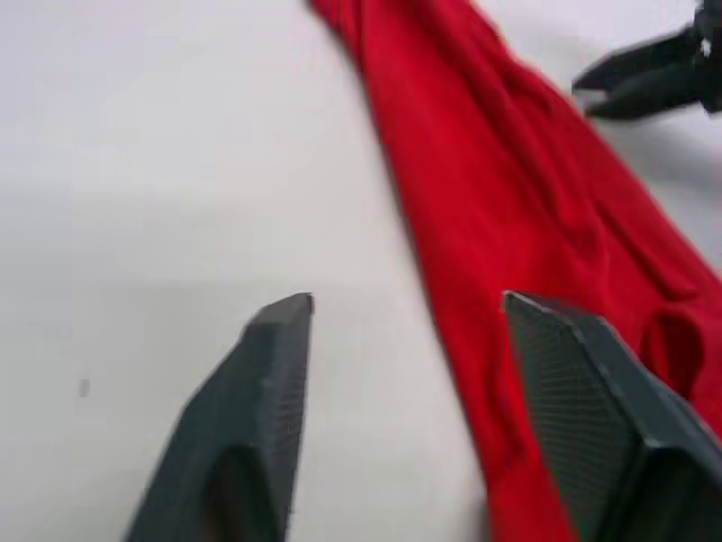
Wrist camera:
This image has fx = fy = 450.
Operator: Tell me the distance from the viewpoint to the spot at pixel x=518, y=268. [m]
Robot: roughly 0.190 m
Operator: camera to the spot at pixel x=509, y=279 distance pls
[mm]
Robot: roughly 182 mm
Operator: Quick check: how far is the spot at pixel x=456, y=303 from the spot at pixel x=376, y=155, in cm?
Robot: roughly 9.9 cm
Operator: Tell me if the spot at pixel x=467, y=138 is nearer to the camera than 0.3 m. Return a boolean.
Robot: true
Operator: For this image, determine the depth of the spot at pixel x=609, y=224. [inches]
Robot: roughly 9.2 in
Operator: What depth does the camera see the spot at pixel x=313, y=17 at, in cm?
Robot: roughly 26.1 cm
